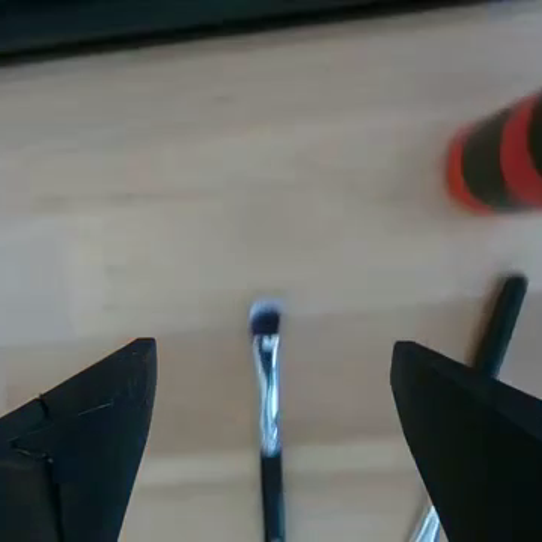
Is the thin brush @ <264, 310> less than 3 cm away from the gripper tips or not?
no
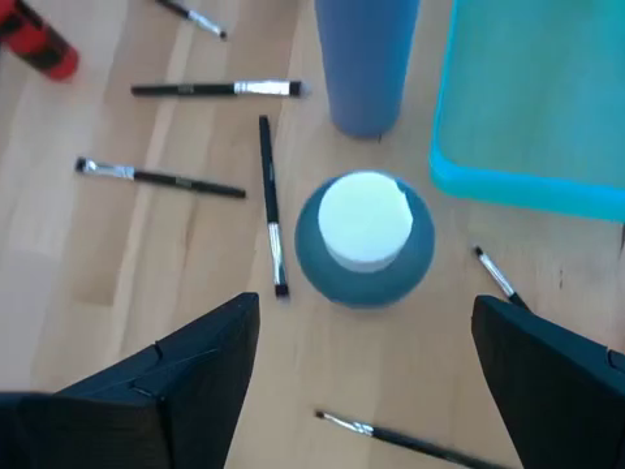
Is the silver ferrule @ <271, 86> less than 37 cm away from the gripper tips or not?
yes
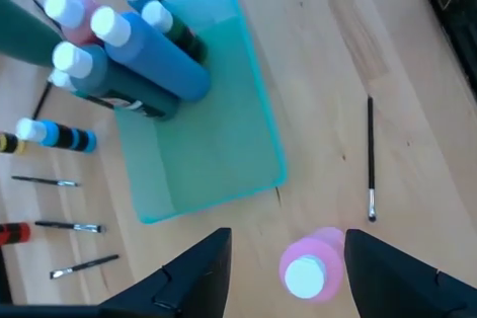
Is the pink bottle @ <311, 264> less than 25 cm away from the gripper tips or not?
yes
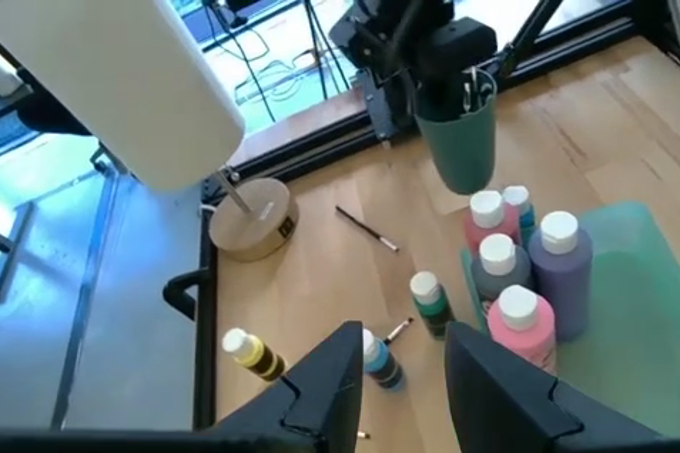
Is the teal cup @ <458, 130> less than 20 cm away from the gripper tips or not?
no
